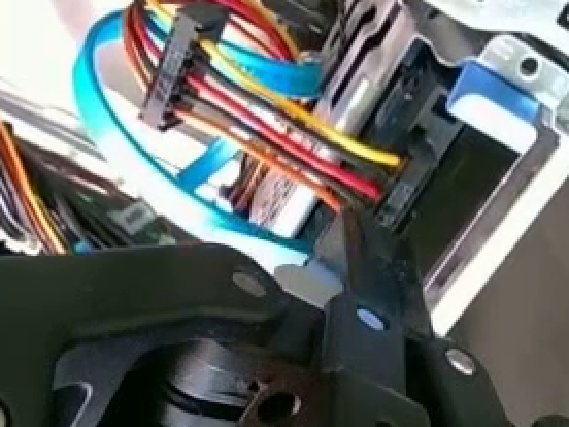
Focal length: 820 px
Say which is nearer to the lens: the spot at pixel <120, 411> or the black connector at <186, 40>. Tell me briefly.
That's the spot at pixel <120, 411>.
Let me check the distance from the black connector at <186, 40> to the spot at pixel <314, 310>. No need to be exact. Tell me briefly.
About 6 centimetres.
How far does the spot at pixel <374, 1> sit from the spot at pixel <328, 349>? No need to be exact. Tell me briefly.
Roughly 13 centimetres in a straight line.
